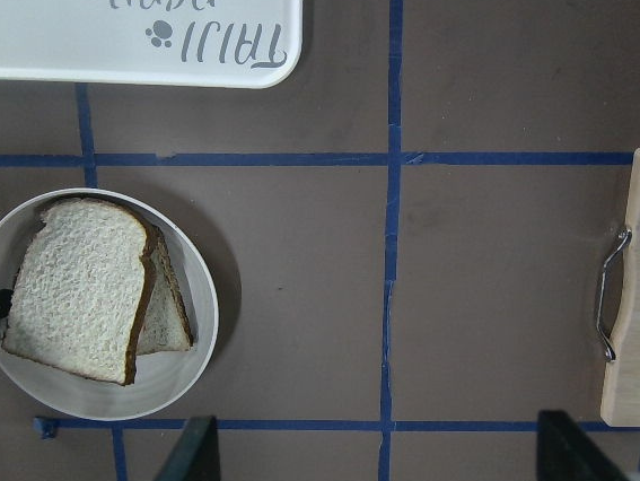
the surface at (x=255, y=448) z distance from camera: 48 centimetres.
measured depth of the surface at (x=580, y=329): 44 centimetres.
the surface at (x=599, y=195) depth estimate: 41 centimetres.
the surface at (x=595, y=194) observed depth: 41 centimetres.
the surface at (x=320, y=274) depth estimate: 44 centimetres.
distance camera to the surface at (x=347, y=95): 41 centimetres.
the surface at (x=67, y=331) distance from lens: 41 centimetres.
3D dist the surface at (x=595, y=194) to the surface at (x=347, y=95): 21 centimetres.
